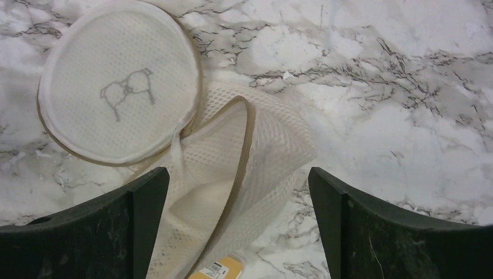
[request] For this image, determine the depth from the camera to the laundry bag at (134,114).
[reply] 24.0 centimetres
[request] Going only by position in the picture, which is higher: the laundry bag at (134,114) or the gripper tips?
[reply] the laundry bag at (134,114)
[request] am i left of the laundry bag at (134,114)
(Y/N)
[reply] N
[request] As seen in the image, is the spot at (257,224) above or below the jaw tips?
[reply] below
